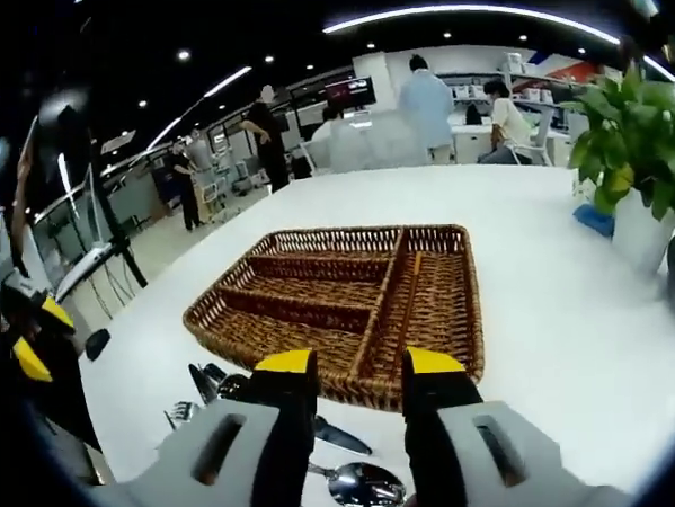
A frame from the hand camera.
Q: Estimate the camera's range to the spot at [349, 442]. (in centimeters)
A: Roughly 15.1 cm.
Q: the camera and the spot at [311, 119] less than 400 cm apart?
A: No
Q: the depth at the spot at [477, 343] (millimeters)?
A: 153 mm.
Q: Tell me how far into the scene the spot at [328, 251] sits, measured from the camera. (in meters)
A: About 0.418 m.
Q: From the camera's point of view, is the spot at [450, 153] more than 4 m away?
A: No
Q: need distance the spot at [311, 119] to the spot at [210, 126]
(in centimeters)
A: Looks like 272.9 cm.
